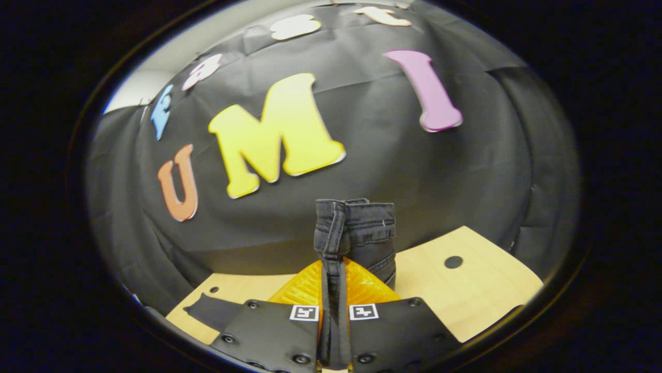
Compute the depth of pixel (205, 259) in camera coordinates.

Approximately 51.3 centimeters.

Need depth of pixel (242, 205) from the camera.

Approximately 44.6 centimeters.

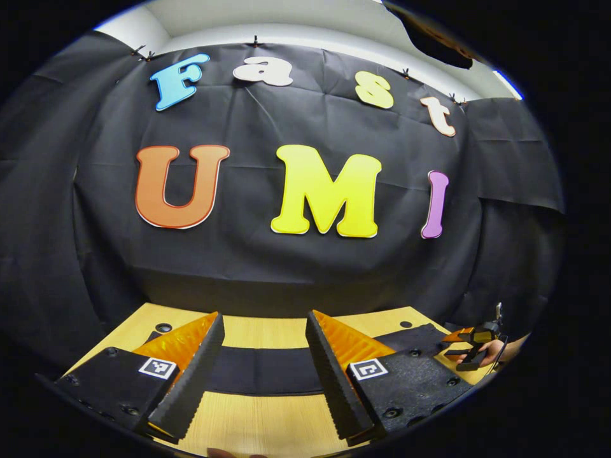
Compute the depth of pixel (326, 228) in camera coordinates.

Approximately 64.5 centimeters.

Need depth of pixel (245, 88) from the camera.

Approximately 54.9 centimeters.

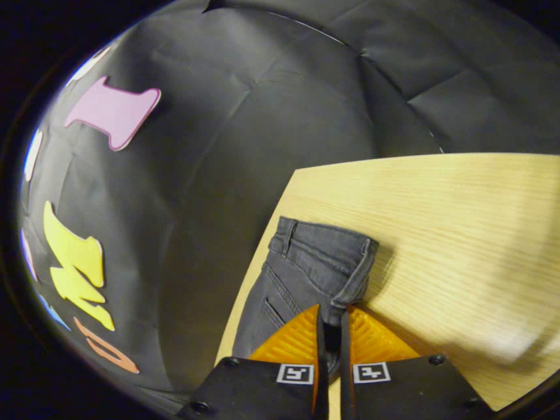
Compute the depth of pixel (273, 368) in camera coordinates.

Approximately 6.1 centimeters.

Need depth of pixel (184, 205) from the camera.

Approximately 41.0 centimeters.

